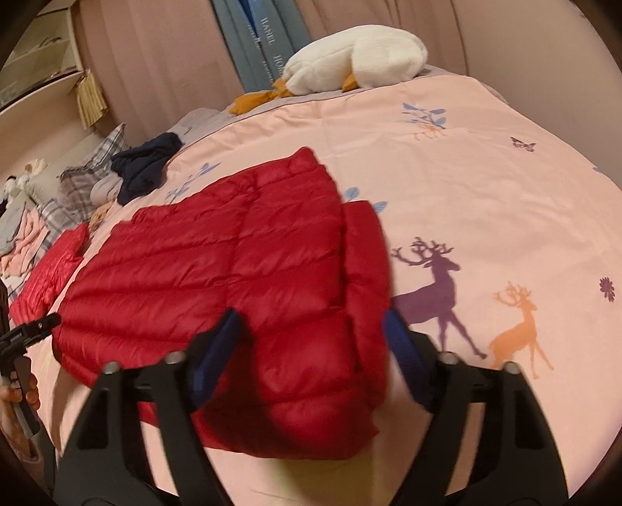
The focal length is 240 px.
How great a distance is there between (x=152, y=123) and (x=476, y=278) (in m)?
1.835

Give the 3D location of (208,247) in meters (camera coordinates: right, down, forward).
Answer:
(-0.071, 0.000, 0.154)

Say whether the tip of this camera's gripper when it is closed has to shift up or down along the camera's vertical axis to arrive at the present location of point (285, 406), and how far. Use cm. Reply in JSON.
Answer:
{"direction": "down", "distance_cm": 3.3}

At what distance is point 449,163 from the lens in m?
0.268

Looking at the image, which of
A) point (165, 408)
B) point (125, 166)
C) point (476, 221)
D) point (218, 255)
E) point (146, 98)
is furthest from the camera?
point (146, 98)

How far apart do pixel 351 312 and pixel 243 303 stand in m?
0.057

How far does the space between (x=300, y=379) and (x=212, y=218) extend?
137 mm

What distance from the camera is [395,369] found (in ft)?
0.411

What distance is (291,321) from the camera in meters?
0.113

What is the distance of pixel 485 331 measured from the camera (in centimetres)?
11.9

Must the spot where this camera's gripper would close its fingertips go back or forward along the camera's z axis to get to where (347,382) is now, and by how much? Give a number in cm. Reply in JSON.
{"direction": "back", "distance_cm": 3.8}

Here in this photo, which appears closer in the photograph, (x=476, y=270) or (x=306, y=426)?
(x=306, y=426)

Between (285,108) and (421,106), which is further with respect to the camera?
(285,108)

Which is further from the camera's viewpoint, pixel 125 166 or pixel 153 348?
pixel 125 166

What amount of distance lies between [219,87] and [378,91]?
3.542 ft

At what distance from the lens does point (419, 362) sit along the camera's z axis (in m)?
0.072

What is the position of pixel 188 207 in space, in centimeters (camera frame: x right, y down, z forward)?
(-13.0, -4.3, 22.7)

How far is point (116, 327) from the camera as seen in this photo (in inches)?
4.88

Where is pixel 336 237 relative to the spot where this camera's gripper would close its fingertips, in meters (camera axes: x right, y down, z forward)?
(0.014, -0.043, 0.016)

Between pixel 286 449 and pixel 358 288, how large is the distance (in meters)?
0.091

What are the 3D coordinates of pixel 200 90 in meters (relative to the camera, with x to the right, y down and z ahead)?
(-0.685, -0.966, 1.116)

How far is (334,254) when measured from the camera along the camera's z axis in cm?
13.6

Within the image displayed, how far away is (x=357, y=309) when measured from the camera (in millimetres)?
118

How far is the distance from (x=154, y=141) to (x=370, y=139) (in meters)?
0.725

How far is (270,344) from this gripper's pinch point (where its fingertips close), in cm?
3.2

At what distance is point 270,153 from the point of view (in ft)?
1.611

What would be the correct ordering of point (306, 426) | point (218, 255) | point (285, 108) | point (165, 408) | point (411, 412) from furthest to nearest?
point (285, 108), point (218, 255), point (411, 412), point (306, 426), point (165, 408)
